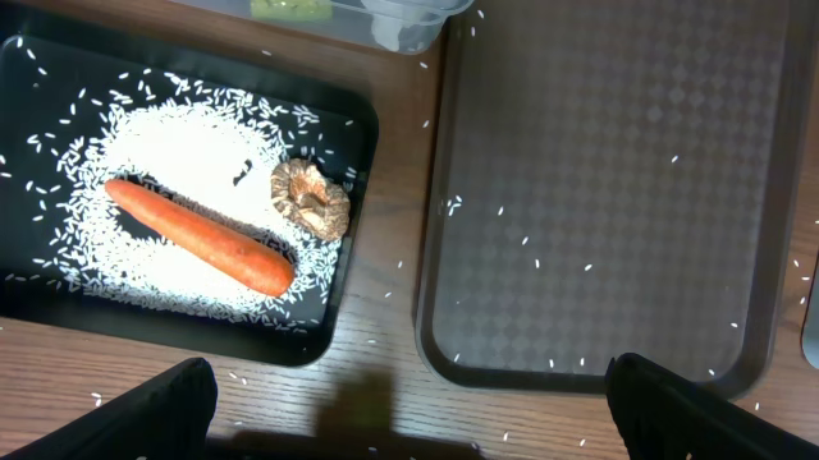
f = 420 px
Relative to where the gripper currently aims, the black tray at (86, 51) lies 22 cm left and 6 cm up.
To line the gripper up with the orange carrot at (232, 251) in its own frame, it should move 12 cm left and 6 cm down.
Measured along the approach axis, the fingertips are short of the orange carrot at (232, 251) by 17 cm.
